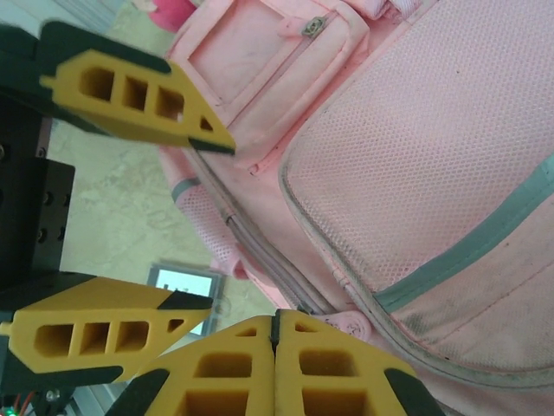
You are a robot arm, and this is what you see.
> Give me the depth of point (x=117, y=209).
15.8 in.
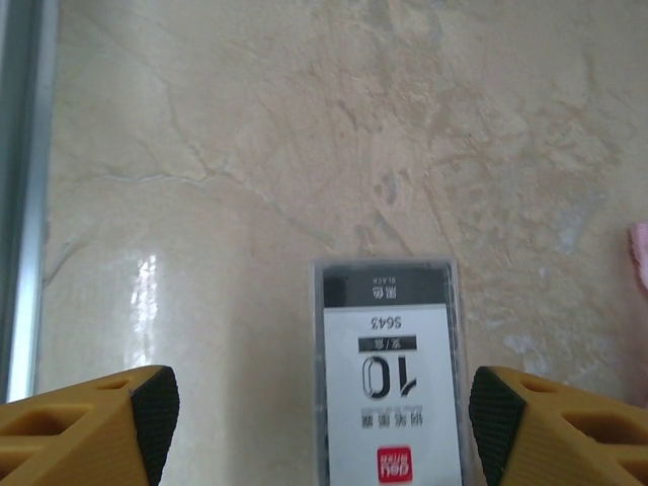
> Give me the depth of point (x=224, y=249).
6.2 in.
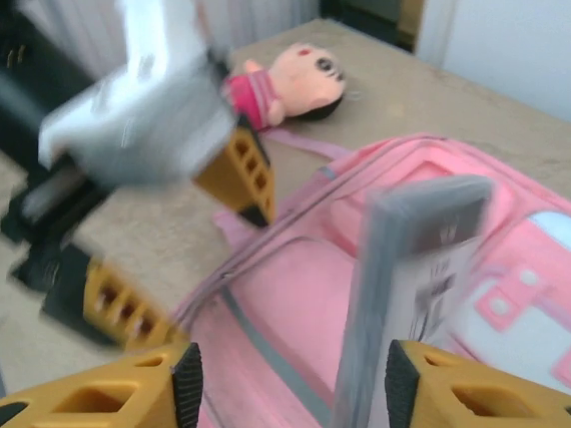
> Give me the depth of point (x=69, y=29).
24.5 in.
